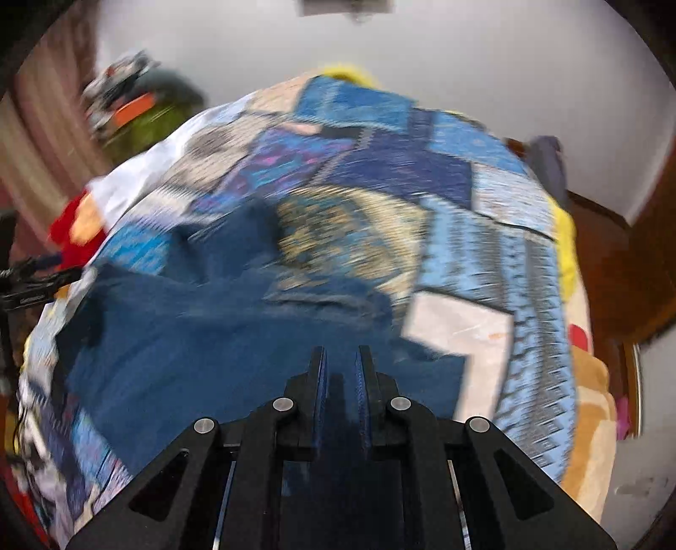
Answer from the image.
Which would the camera see as farther away: point (536, 418) or point (440, 252)?
(A) point (440, 252)
(B) point (536, 418)
A
Which would the camera see as farther away: point (450, 179) or point (192, 248)?
(A) point (192, 248)
(B) point (450, 179)
B
Which would the camera see as farther away: point (394, 226) or point (351, 160)?
(A) point (351, 160)
(B) point (394, 226)
A
Can you measure point (351, 160) to point (277, 255)?
(A) 0.213 m
(B) 0.143 m
(C) 0.318 m
A
What's the camera's distance to point (277, 255)?
(A) 0.329 m
(B) 0.225 m
(C) 0.479 m
B
Distance, point (450, 179) to point (192, 248)?
(A) 0.361 m
(B) 3.723 m
(C) 0.786 m
(D) 1.710 m
A
dist point (440, 252) to point (394, 226)?
(A) 0.052 m
(B) 0.113 m
(C) 0.024 m
A
